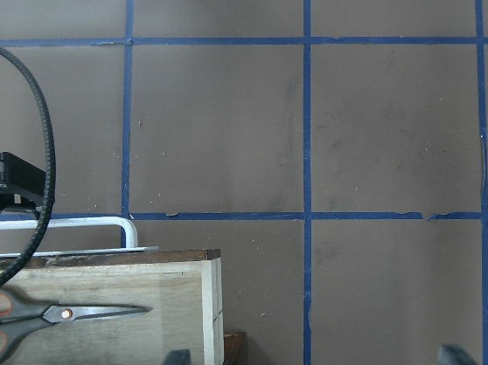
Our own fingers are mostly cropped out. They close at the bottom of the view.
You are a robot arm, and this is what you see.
Measured against the claw, the scissors seen at column 24, row 314 lie left.
Along the tool axis, the scissors seen at column 24, row 314 sit beyond the tool tip by 19cm.
Counting only the direction the gripper points, the handle seen at column 12, row 331 is ahead of the jaw tips by 18cm.
I need to move sideways to line up with the handle seen at column 12, row 331, and the move is 25cm left.
